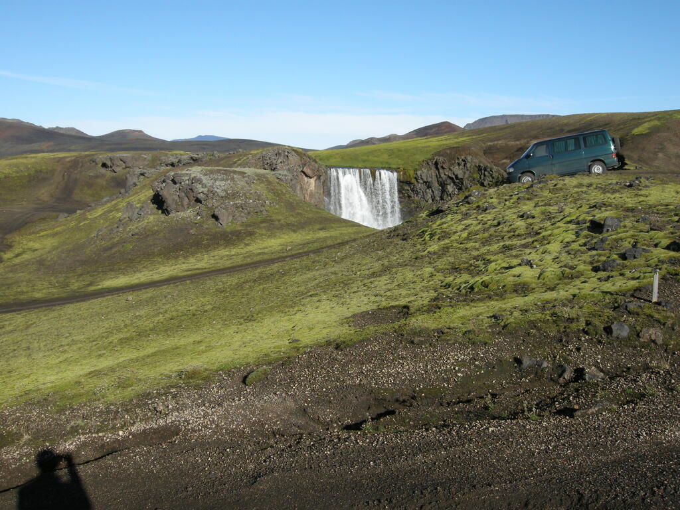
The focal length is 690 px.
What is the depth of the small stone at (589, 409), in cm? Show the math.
Endpoints: (573, 416), (608, 404)
True size ~ 23.8 cm
Apparent size = sqrt((608 - 573)**2 + (416 - 404)**2) = 37 px
Depth = focal length * true size / apparent size = 690 * 23.8 / 37 = 443.8 cm
